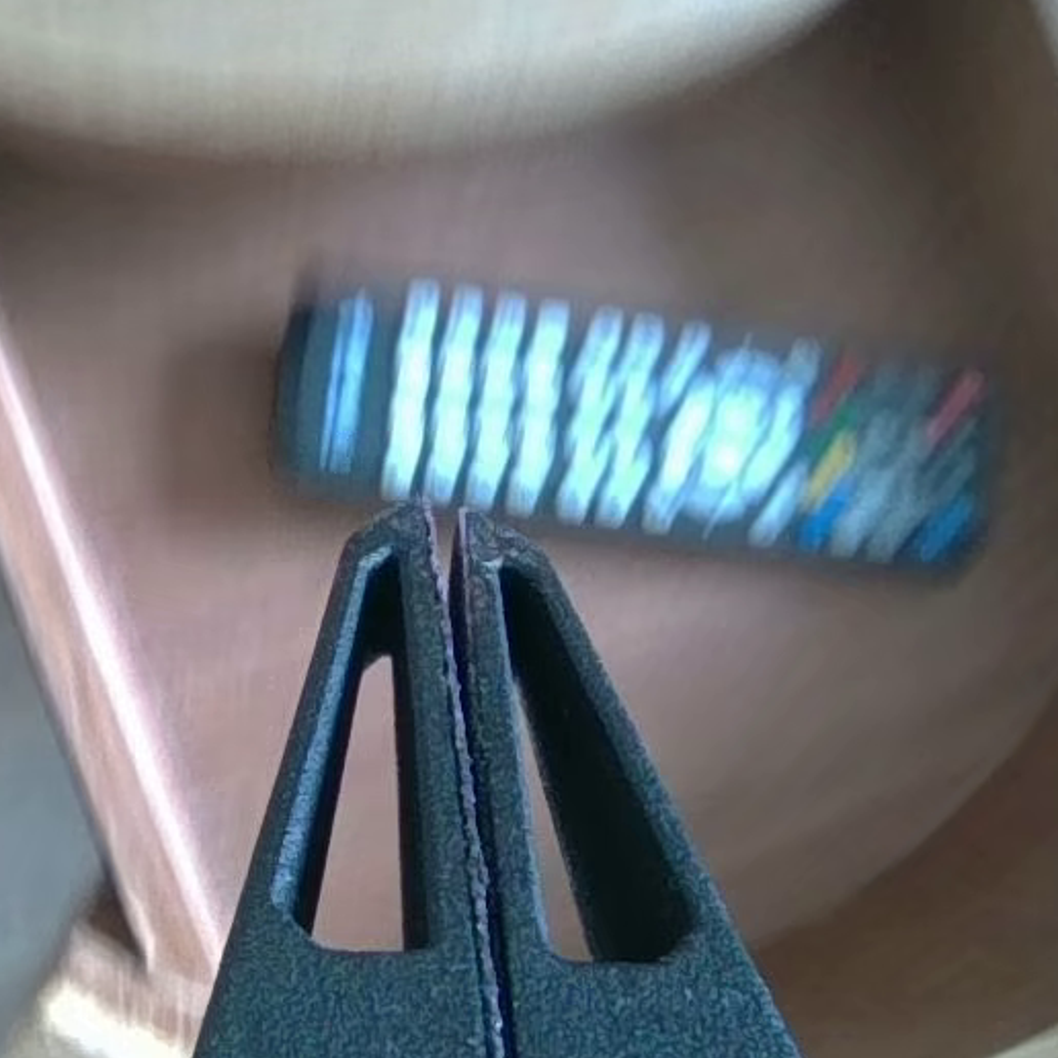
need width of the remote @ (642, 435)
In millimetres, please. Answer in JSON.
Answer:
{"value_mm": 56}
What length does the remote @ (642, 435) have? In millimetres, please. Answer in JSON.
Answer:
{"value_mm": 187}
